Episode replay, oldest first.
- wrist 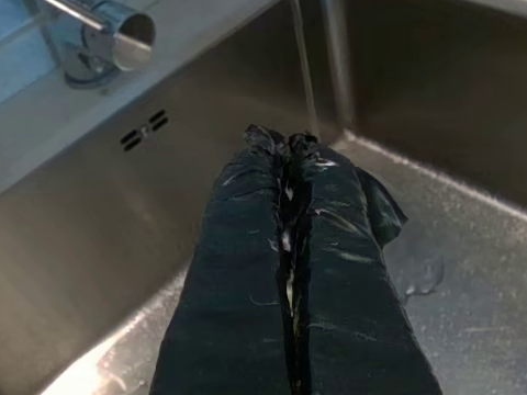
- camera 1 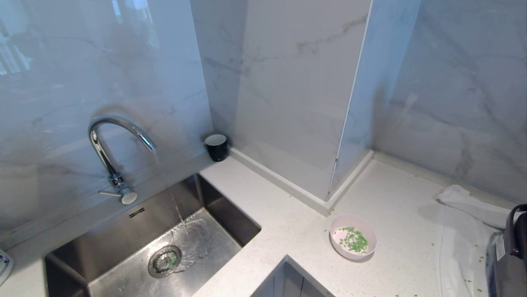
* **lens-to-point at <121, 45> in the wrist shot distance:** 53.0 cm
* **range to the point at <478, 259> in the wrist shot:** 66.4 cm
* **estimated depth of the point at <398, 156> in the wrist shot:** 76.9 cm
